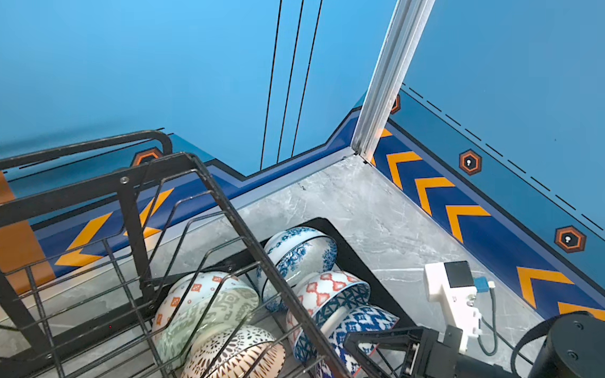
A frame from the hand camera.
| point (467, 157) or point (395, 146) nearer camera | point (467, 157) |
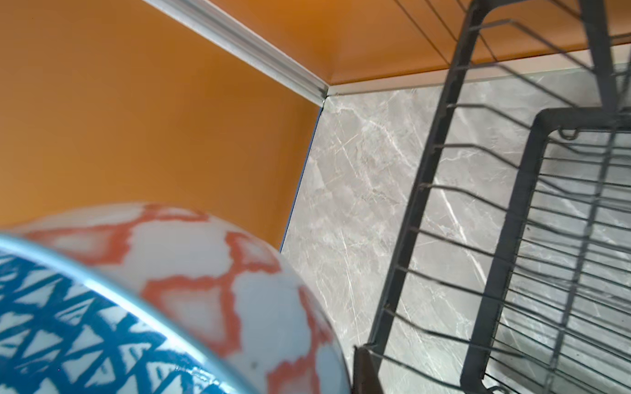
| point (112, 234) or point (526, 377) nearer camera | point (112, 234) |
